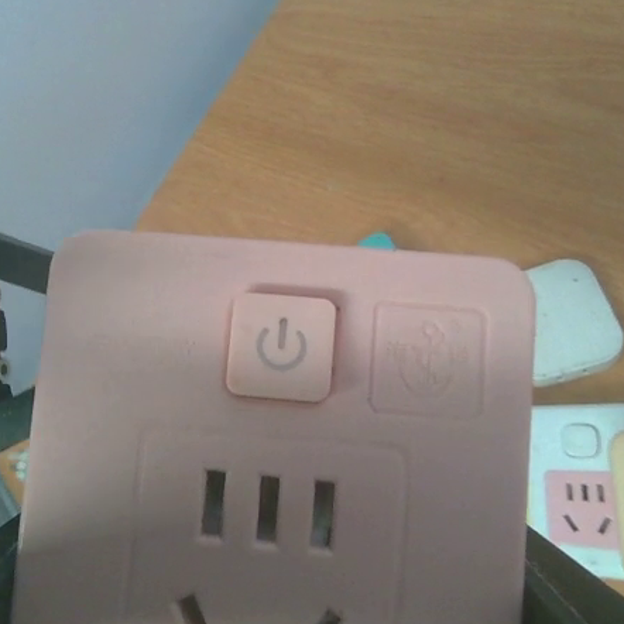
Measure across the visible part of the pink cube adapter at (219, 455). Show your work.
Real size ≈ 5.7 cm
Endpoints: (29, 447), (527, 469)
Size in pixels = √((527 − 29)² + (469 − 447)²) = 498 px
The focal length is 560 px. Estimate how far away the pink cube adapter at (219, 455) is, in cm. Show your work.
Distance = focal length × real size / size in pixels = 560 × 5.7 / 498 = 6.4 cm
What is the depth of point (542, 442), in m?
0.274
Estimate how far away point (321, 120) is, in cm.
48.1
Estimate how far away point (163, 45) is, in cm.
57.2
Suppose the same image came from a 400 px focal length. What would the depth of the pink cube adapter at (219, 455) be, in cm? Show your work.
Distance = focal length × real size / size in pixels = 400 × 5.7 / 498 = 4.6 cm
